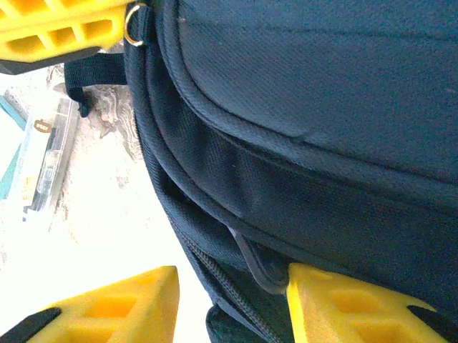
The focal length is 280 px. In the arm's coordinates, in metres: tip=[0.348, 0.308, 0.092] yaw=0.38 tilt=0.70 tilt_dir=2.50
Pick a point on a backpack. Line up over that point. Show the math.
Backpack: pixel (296, 121)
Where the gripper would land: (239, 273)
Offset right in the image ≈ 0.026 m
Offset up in the image ≈ 0.046 m
Image right, in the arm's axes = (cos(yaw), sin(yaw)) = (cos(0.38), sin(0.38)) = (0.929, 0.371)
Image up, in the arm's axes = (-sin(yaw), cos(yaw)) = (-0.371, 0.929)
Move = offset right * image right + offset up * image up = 0.026 * (0.929, 0.371) + 0.046 * (-0.371, 0.929) = (0.007, 0.052) m
New position = tip + move = (0.348, 0.308) + (0.007, 0.052) = (0.355, 0.360) m
Length of the move = sqrt(0.007^2 + 0.052^2) = 0.052 m
Lined up before the move (within 0.02 m)? 0.052 >= 0.02, so no
